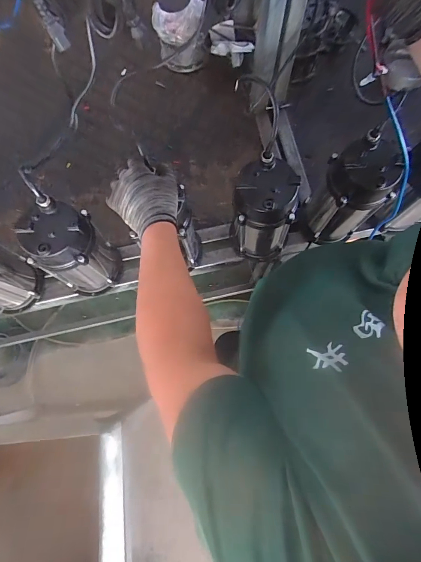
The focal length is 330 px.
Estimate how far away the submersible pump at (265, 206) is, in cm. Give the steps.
Opposite edges: (274, 157), (252, 259)
Real span ≈ 22.4 cm
Span in pixels = √((274 − 252)² + (259 − 157)²) = 104 px
Distance from the camera = focal length × real span / span in pixels = 330 × 22.4 / 104 = 71.1 cm
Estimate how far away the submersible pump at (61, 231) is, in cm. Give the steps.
Opposite edges: (20, 168), (114, 285)
Real span ≈ 31.1 cm
Span in pixels = √((114 − 20)² + (285 − 168)²) = 150 px
Distance from the camera = focal length × real span / span in pixels = 330 × 31.1 / 150 = 68.4 cm
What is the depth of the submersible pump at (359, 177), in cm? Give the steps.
Opposite edges: (304, 231), (398, 146)
Real span ≈ 26.9 cm
Span in pixels = √((398 − 304)² + (231 − 146)²) = 127 px
Distance from the camera = focal length × real span / span in pixels = 330 × 26.9 / 127 = 69.9 cm
